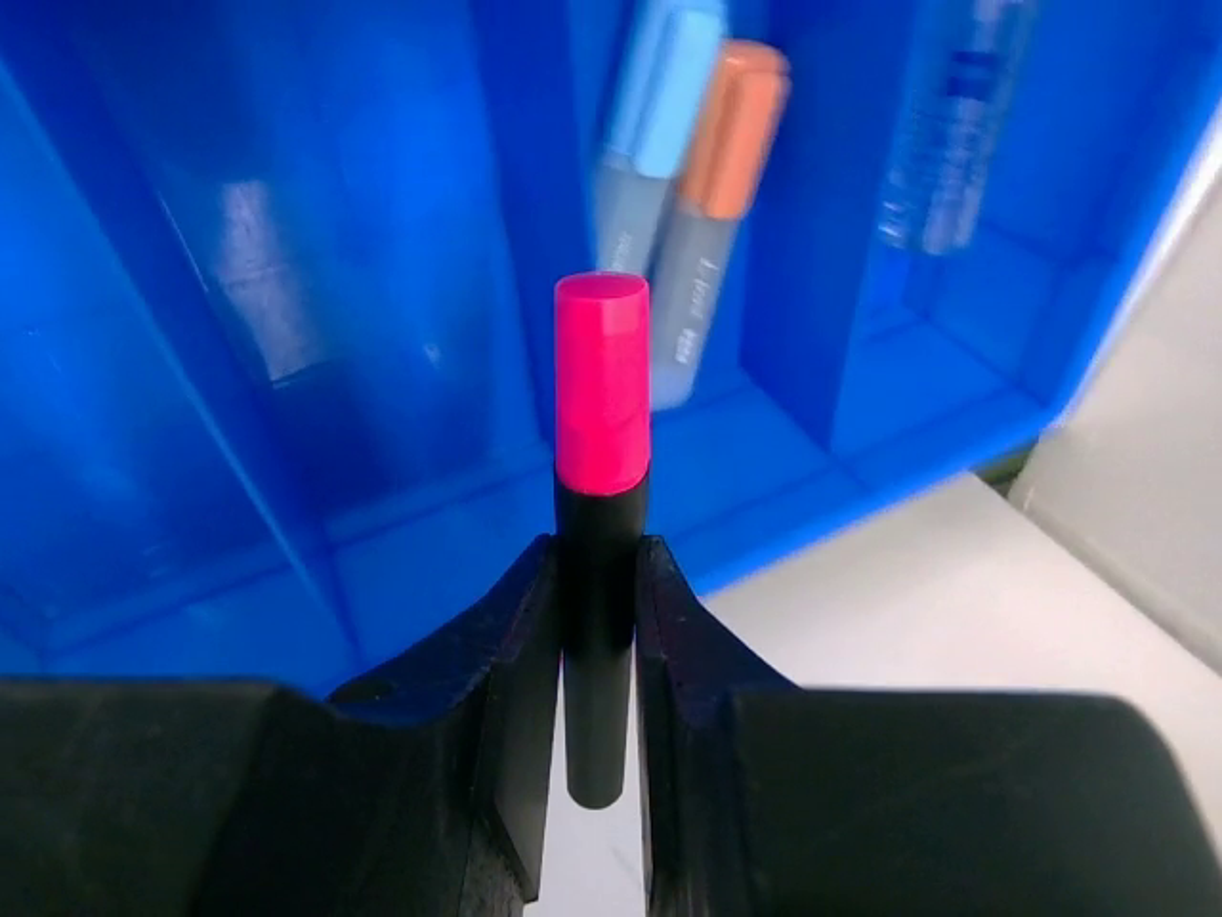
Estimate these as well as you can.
Prompt: Next: the pink-capped black highlighter or the light-blue-capped marker located at [659, 106], which is closer to the camera?
Response: The pink-capped black highlighter

Prompt: Edge to edge, how wide is the pink-capped black highlighter? Report lengths in cm.
Response: 1.5 cm

Prompt: distance camera the orange-capped marker located at [722, 153]
Report lengths in cm.
Response: 20.5 cm

Prompt: Can you estimate how far the pink-capped black highlighter located at [602, 411] is from the blue tray located at [230, 287]? Report lengths in cm.
Response: 12.1 cm

Prompt: What's the depth of the blue tray in this frame? Report lengths in cm.
Response: 18.5 cm

